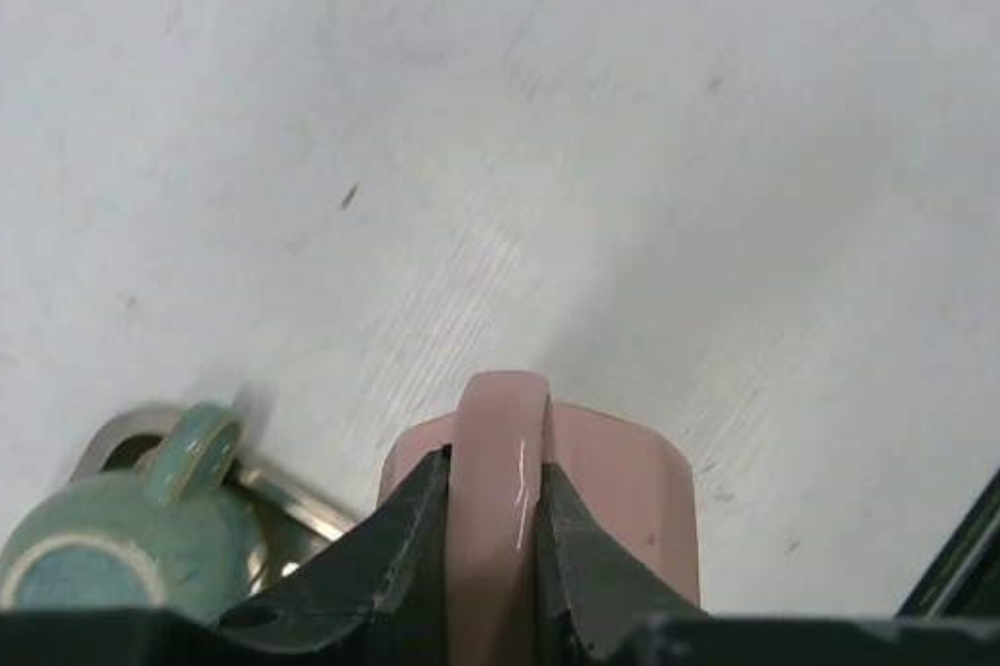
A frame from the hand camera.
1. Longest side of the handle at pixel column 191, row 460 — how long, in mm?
52 mm.
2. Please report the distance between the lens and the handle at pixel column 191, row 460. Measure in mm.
330 mm.
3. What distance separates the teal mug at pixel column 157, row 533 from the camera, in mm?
308 mm.
